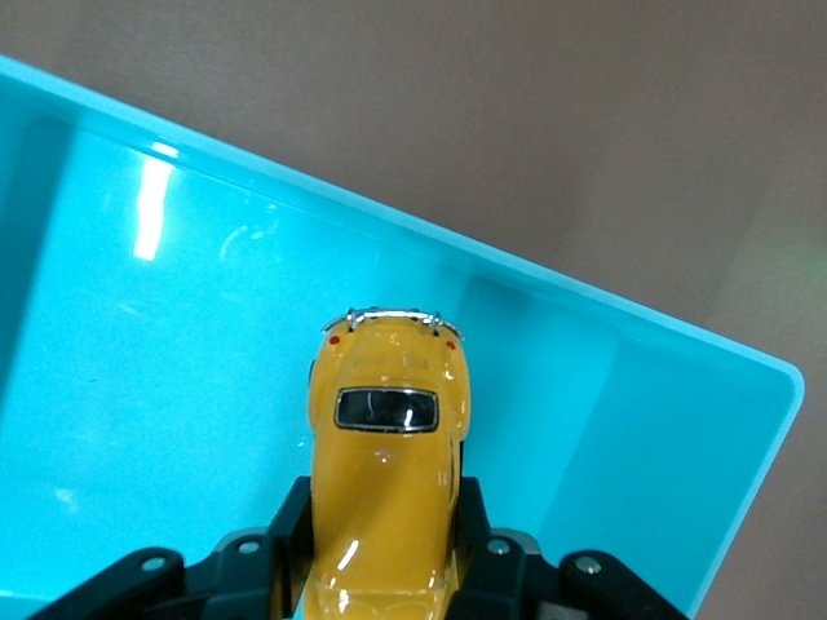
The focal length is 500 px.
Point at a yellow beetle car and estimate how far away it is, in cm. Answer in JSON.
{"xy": [389, 406], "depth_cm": 13.0}
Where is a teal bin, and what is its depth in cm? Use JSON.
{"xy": [176, 265], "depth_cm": 21.7}
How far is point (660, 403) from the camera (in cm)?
24.1
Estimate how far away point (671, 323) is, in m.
0.176
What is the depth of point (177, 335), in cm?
22.4
